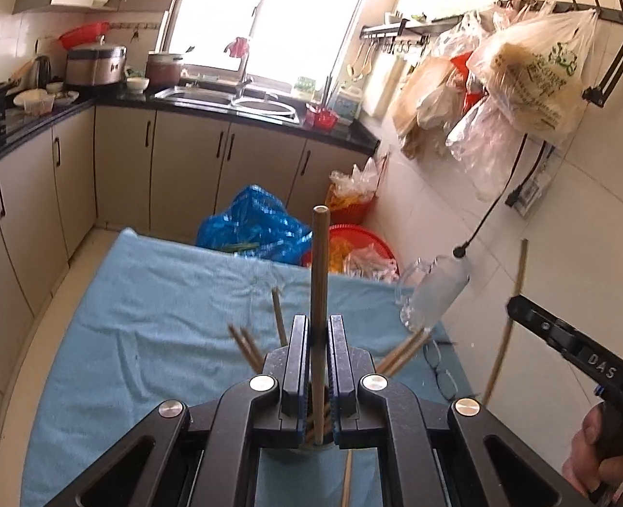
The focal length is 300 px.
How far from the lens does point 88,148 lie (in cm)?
109.3

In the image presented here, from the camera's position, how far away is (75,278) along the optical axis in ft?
3.727

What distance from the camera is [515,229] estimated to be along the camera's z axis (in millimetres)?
578

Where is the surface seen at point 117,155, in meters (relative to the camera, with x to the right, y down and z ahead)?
(-0.980, -0.487, 1.208)

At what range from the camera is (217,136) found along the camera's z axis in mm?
1250

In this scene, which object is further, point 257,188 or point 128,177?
point 128,177

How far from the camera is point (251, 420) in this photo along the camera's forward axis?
67 millimetres

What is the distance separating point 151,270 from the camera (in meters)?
0.473

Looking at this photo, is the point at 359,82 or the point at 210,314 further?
the point at 359,82

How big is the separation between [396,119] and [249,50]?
920mm

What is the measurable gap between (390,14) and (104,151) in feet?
5.070

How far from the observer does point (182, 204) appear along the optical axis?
143.4 centimetres

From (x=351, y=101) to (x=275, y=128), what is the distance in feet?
1.985

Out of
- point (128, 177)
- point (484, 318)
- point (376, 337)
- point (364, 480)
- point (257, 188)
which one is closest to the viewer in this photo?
point (364, 480)

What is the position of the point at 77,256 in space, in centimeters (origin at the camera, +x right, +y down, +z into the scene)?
(-125.4, 2.6, 123.1)

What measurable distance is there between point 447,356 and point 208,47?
6.508 ft

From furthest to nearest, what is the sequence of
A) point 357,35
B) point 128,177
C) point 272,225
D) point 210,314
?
point 357,35 → point 128,177 → point 272,225 → point 210,314

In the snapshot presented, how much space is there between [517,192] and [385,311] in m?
0.417

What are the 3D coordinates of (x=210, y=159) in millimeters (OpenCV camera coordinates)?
(-483, -447, 1312)

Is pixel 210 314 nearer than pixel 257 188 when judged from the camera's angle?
Yes

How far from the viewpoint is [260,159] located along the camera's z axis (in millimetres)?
1351

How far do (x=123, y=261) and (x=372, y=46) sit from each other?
1.683m

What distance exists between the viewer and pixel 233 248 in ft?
2.686
